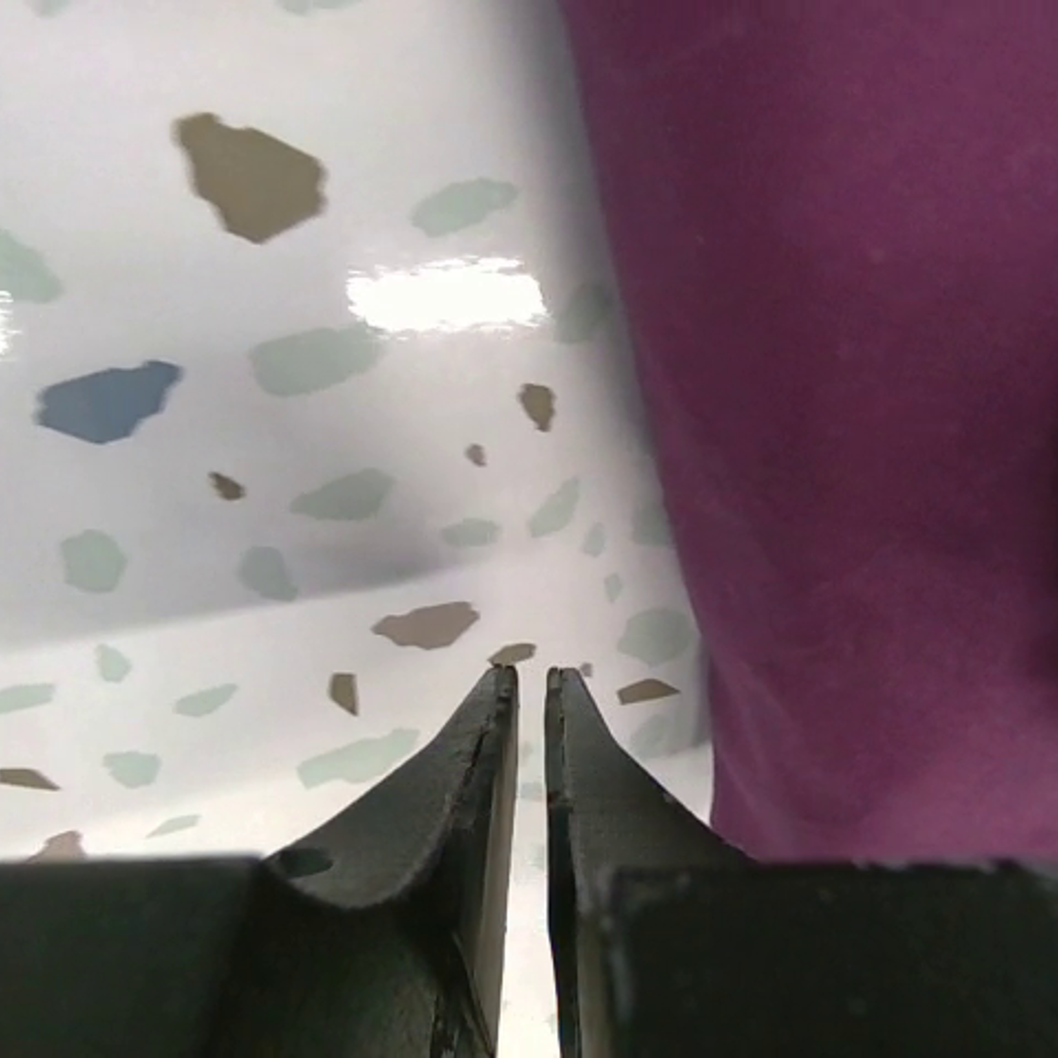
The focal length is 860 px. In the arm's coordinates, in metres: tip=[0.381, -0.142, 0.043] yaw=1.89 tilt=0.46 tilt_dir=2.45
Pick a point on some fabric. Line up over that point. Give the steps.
Fabric: pixel (944, 252)
Where the gripper would land: (481, 579)
Offset right in the picture ≈ 0.042 m
Offset up in the picture ≈ 0.077 m
Picture right, in the arm's axes = (cos(yaw), sin(yaw)) = (cos(1.89), sin(1.89)) = (-0.314, 0.949)
Picture up, in the arm's axes = (-sin(yaw), cos(yaw)) = (-0.949, -0.314)
Move = offset right · picture right + offset up · picture up = 0.042 · (-0.314, 0.949) + 0.077 · (-0.949, -0.314) = (-0.086, 0.016) m
New position = tip + move = (0.381, -0.142) + (-0.086, 0.016) = (0.295, -0.126) m
Length of the move = √((-0.086)² + 0.016²) = 0.087 m
Lined up before the move (within 0.02 m)? 0.087 ≥ 0.02, so no
